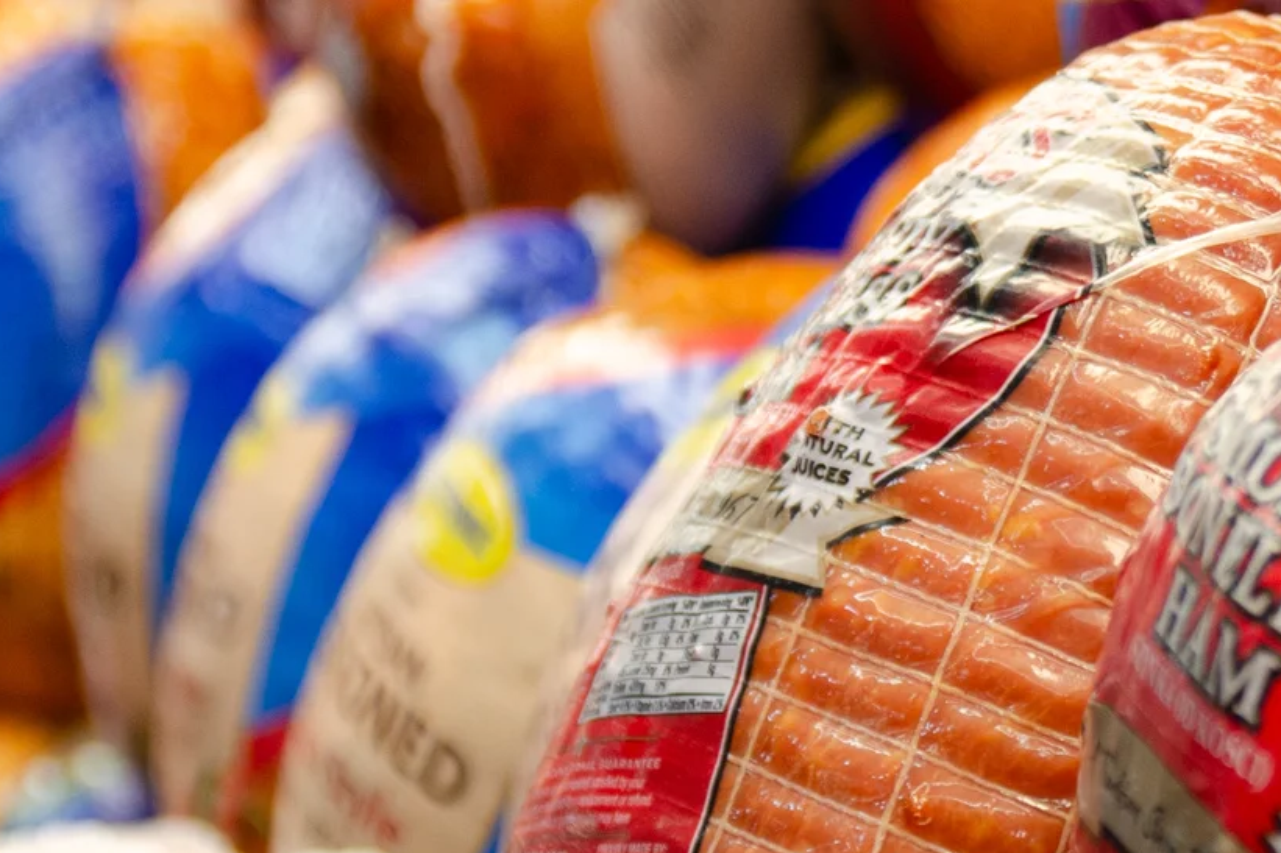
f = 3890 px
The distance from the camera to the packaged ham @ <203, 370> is 118.6 cm.
